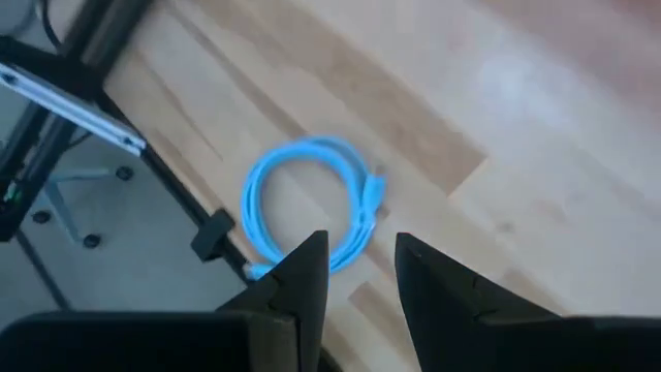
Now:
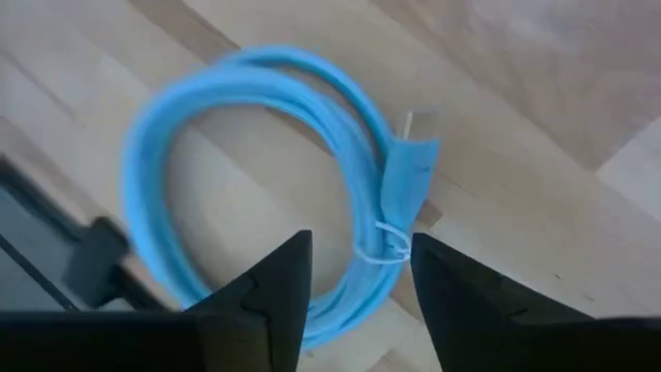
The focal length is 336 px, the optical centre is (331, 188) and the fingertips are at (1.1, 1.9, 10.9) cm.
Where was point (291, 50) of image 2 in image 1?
[330, 136]
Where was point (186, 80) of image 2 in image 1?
[284, 146]
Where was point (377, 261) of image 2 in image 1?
[358, 225]
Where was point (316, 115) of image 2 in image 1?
[338, 164]
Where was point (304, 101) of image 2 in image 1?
[334, 159]
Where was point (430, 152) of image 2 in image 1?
[383, 182]
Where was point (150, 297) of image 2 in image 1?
[240, 254]
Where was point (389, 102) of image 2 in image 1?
[367, 160]
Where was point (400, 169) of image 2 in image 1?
[370, 188]
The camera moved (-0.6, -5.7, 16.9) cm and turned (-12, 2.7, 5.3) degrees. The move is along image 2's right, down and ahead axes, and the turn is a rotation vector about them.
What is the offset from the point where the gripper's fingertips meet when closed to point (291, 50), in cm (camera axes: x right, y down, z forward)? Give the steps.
Same point in image 1: (330, 136)
Lens distortion: small, but the parallax is too slight for a reliable depth
Depth by eye ≈ 12.7 cm
Right of the camera = (x - centre x) * depth / focal length = (291 - 331) * 12.7 / 336 = -1.5 cm
Down from the camera = (y - centre y) * depth / focal length = (50 - 188) * 12.7 / 336 = -5.2 cm
From the fingertips = (right, down, depth) - fingertips = (-1.5, -5.2, 12.7) - (1.1, 1.9, 10.9) = (-2.6, -7.1, 1.8) cm
If I closed now, would that point be between the fingertips? no
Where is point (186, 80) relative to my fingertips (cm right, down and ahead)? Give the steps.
Same point in image 1: (284, 146)
Lens distortion: small
With the camera's turn undone = (284, 146) rotated by (12, -2.7, -5.3) degrees = (258, 77)
Parallax in x = 258 - 186 = 72 px
Pixels from centre = 258 - 331 = -73 px
Depth = (focal length * move right - pixels from centre * move ahead) / parallax = (336 * (-0.6) - (-73) * 16.9) / 72 = (-201.6 - (-1233.7)) / 72 = 1032.1 / 72 = 14.3 cm
Right of the camera = (x - centre x) * depth / focal length = (186 - 331) * 14.3 / 336 = -6.2 cm
Down from the camera = (y - centre y) * depth / focal length = (80 - 188) * 14.3 / 336 = -4.6 cm
From the fingertips = (right, down, depth) - fingertips = (-6.2, -4.6, 14.3) - (1.1, 1.9, 10.9) = (-7.3, -6.5, 3.4) cm
If I closed now, would that point be between the fingertips? no
